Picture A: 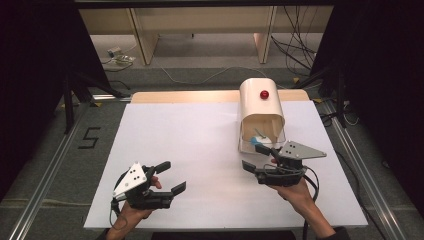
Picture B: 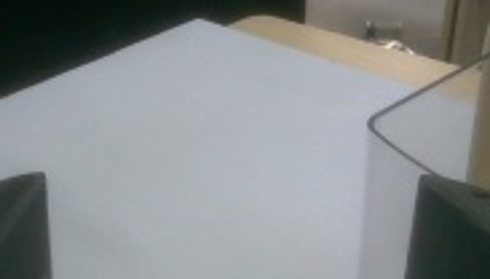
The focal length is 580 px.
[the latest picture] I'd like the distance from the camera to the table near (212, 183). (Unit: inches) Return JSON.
{"estimate_in": 16.2}
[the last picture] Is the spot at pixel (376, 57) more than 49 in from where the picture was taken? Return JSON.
{"estimate": false}
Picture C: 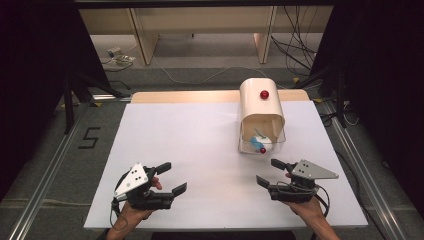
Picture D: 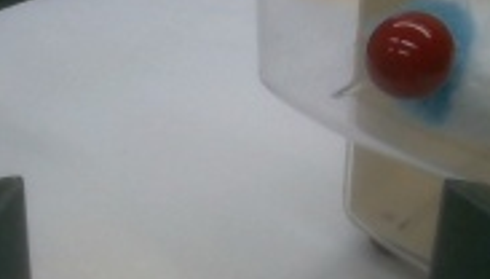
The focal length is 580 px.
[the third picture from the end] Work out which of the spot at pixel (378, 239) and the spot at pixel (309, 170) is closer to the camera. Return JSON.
{"estimate": "spot at pixel (378, 239)"}
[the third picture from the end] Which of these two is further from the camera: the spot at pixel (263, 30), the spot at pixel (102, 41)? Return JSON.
{"estimate": "spot at pixel (102, 41)"}
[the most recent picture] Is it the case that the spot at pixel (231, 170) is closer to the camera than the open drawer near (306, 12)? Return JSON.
{"estimate": false}
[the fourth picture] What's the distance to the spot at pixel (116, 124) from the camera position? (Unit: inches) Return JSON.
{"estimate_in": 14.9}
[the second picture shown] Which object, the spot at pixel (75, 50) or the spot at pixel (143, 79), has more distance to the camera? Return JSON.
{"estimate": "spot at pixel (75, 50)"}
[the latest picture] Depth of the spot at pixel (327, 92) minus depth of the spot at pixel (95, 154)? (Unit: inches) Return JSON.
{"estimate_in": -7.7}
